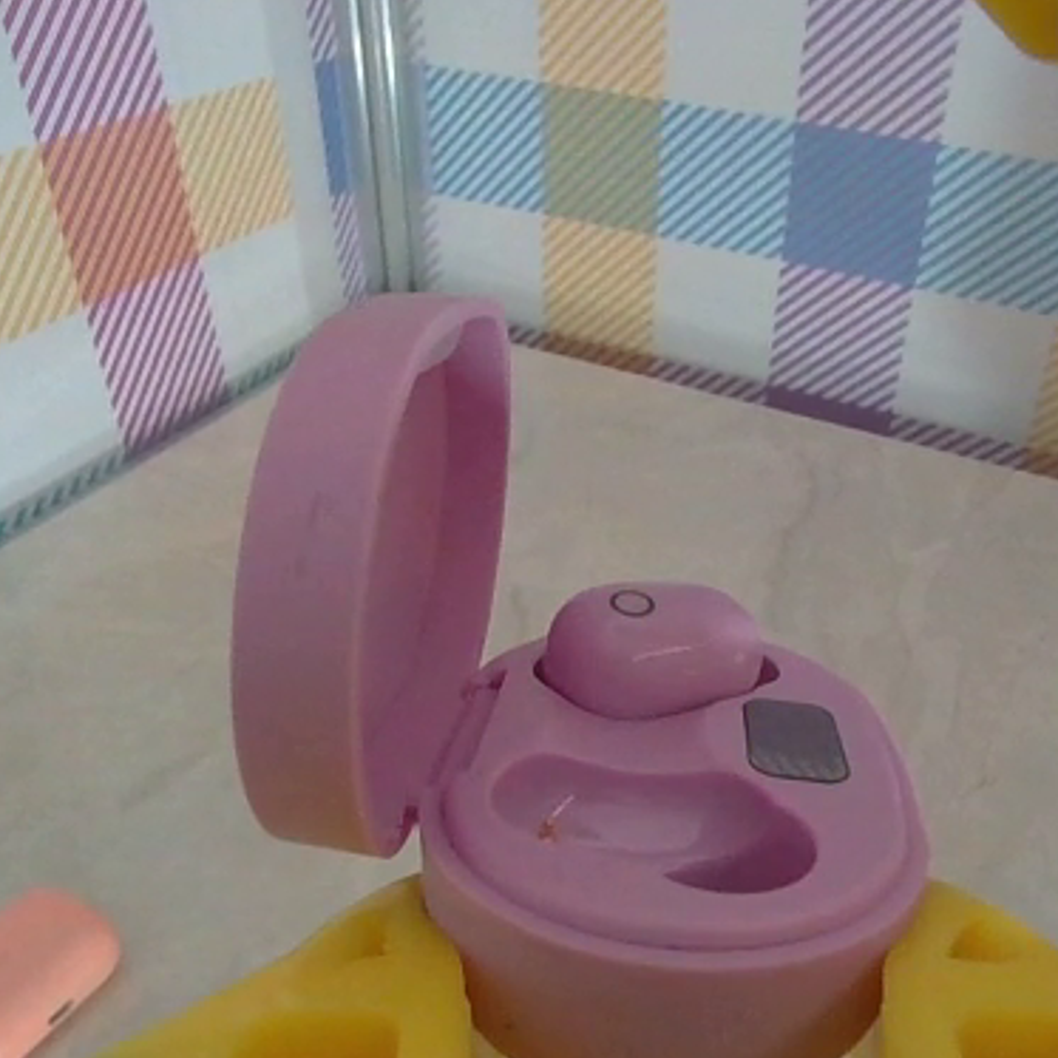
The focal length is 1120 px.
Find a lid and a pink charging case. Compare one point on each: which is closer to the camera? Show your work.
Lid: at (375, 511), depth ≈ 6.5 cm
Pink charging case: at (665, 812), depth ≈ 8.9 cm
Comparison: 6.5 < 8.9
Closer to the camera: lid
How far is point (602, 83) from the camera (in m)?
0.709
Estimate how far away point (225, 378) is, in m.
0.717
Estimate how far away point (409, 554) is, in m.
0.102
